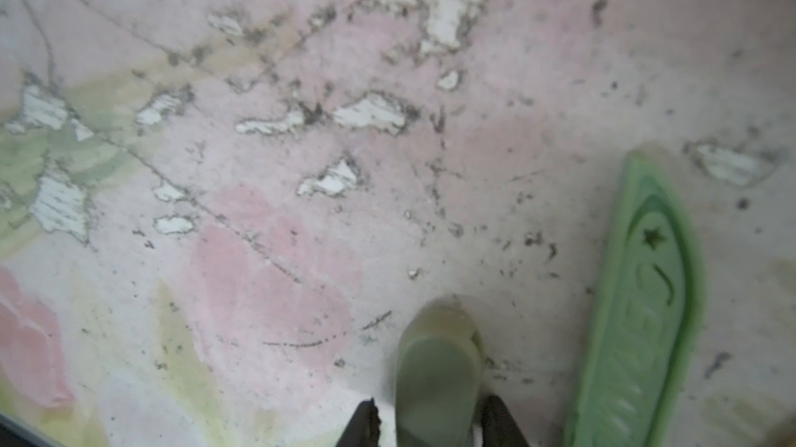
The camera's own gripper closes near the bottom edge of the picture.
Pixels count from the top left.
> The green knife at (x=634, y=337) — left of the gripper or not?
nope
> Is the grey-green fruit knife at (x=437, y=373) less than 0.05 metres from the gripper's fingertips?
yep
